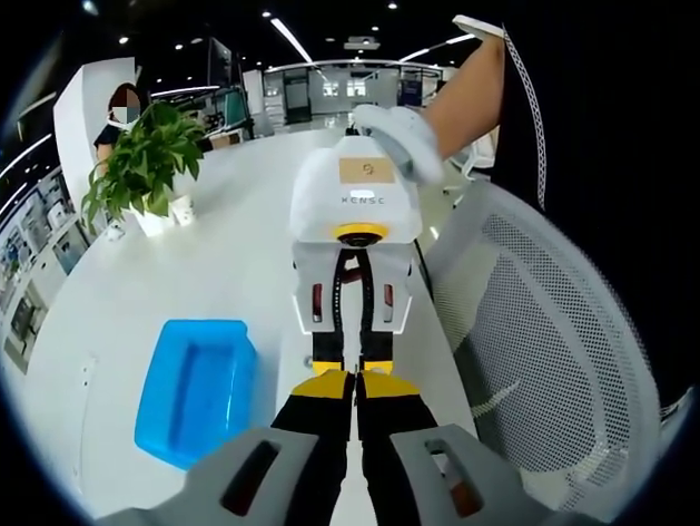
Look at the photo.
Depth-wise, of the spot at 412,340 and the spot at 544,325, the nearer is the spot at 544,325.
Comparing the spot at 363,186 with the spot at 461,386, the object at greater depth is the spot at 461,386.
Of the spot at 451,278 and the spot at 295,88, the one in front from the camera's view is the spot at 451,278.
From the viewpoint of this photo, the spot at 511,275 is 23 cm away.
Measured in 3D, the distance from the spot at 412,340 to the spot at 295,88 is 598 cm.
